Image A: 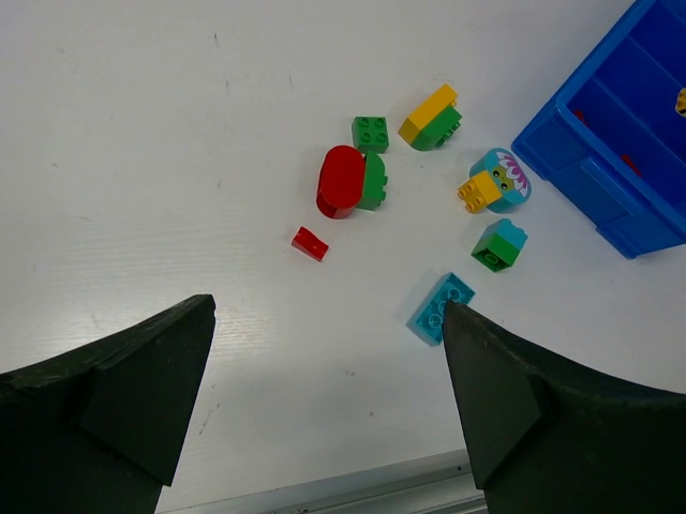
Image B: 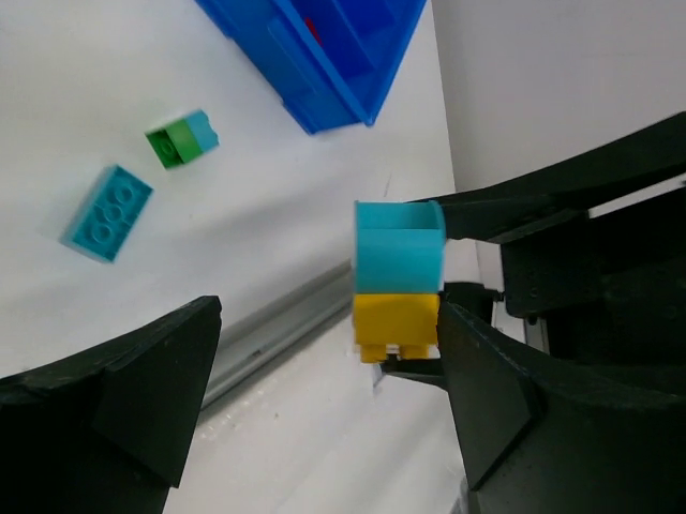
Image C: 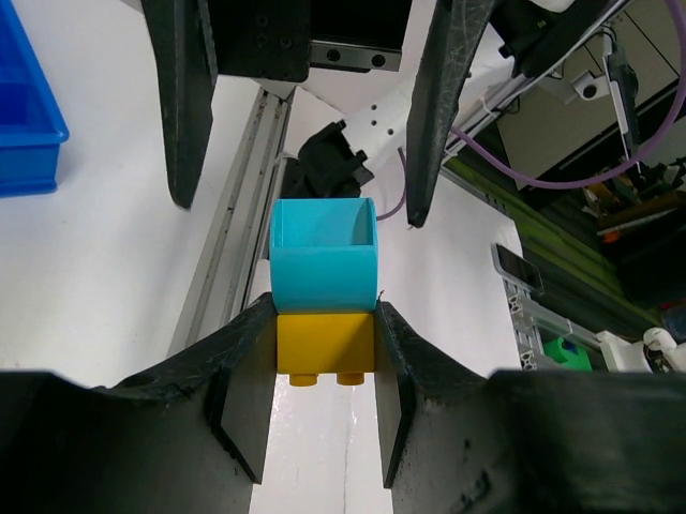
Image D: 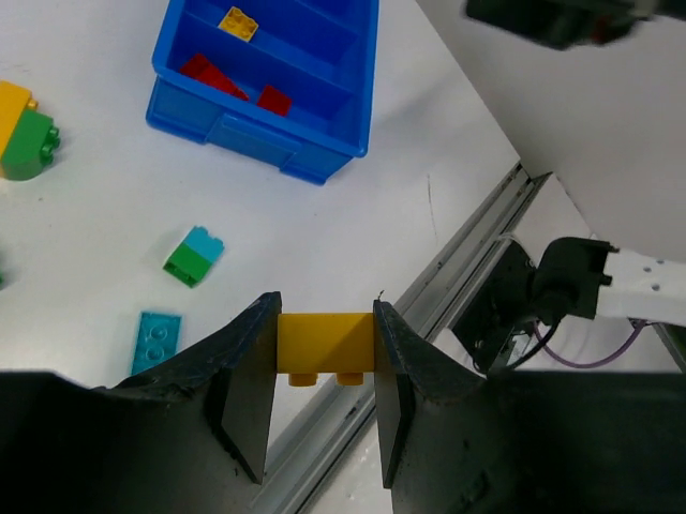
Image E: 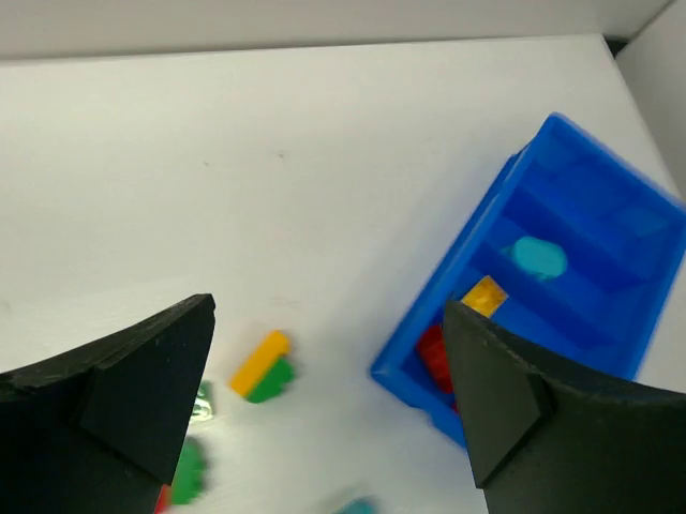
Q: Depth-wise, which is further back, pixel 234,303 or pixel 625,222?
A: Pixel 625,222
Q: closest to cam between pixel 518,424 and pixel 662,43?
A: Pixel 518,424
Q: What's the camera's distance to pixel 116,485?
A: Approx. 9 cm
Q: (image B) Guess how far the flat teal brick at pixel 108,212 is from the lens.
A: Approx. 30 cm
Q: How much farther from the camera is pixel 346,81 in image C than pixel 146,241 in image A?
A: 39 cm
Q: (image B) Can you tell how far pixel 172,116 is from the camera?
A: Approx. 35 cm
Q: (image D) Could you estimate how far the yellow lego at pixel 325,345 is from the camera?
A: Approx. 13 cm
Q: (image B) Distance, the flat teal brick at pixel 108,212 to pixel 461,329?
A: Approx. 27 cm
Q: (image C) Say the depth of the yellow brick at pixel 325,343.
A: Approx. 13 cm
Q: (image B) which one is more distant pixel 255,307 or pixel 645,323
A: Pixel 255,307
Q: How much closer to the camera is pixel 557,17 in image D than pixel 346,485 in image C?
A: 15 cm
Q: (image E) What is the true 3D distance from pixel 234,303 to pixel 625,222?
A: Approx. 46 cm
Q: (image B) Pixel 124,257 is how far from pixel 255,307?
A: Approx. 14 cm
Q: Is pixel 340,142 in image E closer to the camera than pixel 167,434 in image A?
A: No
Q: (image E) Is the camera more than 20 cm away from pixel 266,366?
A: Yes
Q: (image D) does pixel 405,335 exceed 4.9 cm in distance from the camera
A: Yes
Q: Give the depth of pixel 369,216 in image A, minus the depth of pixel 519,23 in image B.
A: -26 cm
